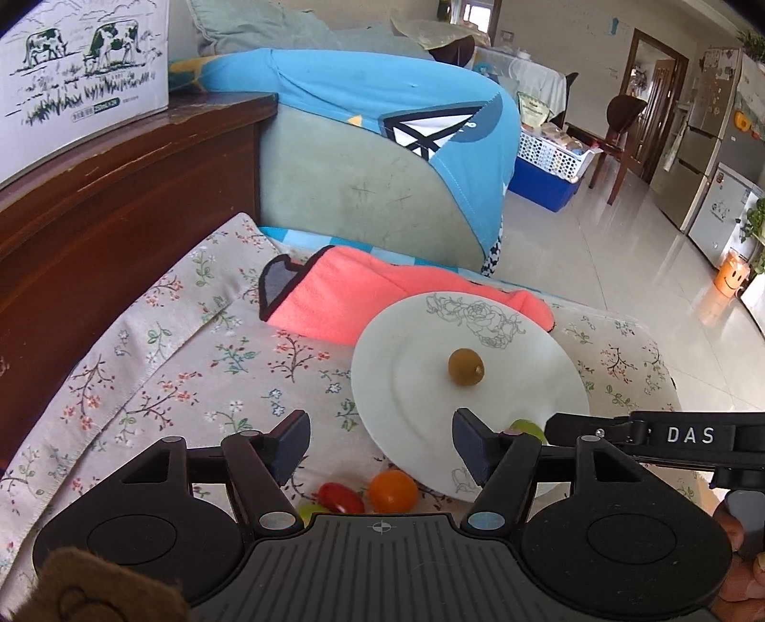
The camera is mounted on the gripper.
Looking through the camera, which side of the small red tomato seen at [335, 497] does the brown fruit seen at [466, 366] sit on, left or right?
right
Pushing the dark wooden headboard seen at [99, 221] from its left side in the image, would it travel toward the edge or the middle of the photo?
the middle
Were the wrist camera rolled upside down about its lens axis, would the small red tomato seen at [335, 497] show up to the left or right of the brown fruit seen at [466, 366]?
right
